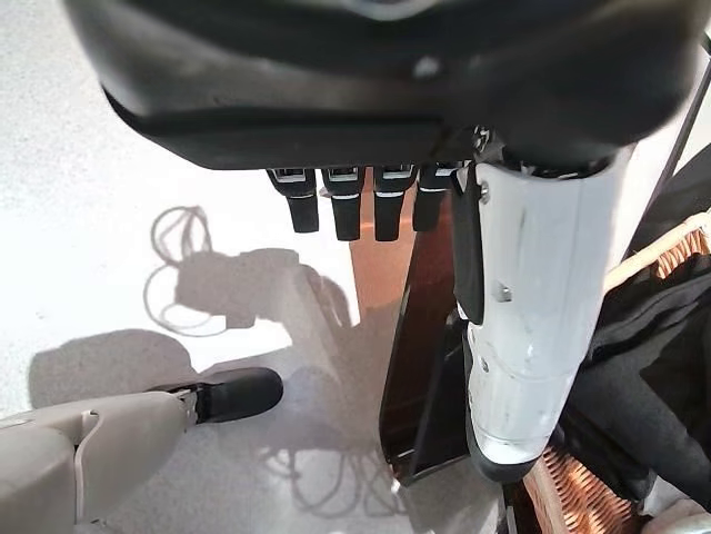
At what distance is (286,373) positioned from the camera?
49.4cm

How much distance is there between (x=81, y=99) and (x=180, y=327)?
321 mm

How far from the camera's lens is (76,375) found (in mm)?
407

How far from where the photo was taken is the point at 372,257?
1.894 feet

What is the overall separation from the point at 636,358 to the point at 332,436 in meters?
0.398

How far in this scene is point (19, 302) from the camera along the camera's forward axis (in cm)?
39.9

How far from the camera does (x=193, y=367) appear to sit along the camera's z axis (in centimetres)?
45.2

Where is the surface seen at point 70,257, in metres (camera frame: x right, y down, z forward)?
(-0.354, -0.004, 0.425)

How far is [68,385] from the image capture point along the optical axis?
0.402m

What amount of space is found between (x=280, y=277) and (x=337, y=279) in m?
0.085

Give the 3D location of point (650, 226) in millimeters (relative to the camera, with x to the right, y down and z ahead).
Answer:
(379, -46, 485)

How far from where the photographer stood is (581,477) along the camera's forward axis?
29.2 centimetres

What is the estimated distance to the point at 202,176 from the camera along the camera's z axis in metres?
0.500

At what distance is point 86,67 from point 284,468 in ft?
1.937

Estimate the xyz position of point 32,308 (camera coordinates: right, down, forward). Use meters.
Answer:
(-0.380, 0.054, 0.403)

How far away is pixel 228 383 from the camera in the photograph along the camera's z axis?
441mm

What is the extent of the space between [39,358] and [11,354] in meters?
0.026

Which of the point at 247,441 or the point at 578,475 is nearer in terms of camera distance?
the point at 578,475

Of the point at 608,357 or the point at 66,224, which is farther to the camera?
the point at 66,224

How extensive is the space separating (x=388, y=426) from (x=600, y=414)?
1.072 feet

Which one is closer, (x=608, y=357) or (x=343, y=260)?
(x=608, y=357)
